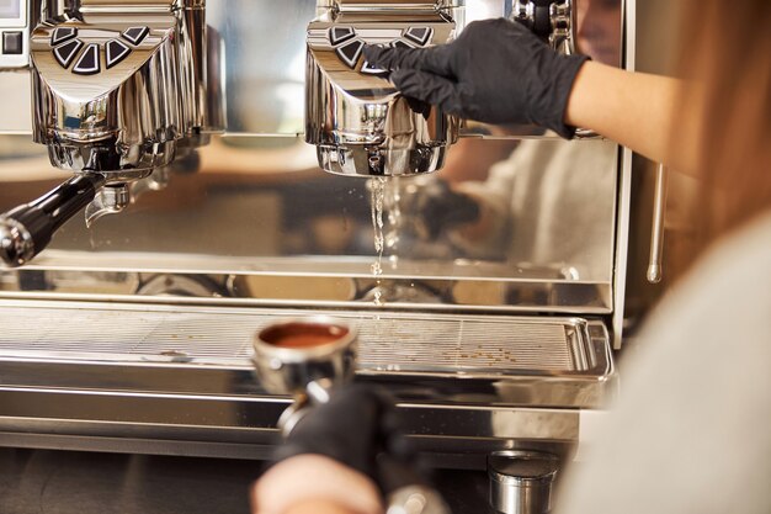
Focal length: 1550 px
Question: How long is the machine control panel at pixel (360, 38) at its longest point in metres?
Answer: 0.09

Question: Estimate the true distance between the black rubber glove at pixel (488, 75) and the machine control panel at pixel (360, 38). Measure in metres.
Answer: 0.12

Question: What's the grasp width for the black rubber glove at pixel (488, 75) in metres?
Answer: 0.09

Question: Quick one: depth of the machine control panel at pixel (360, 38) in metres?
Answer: 1.41

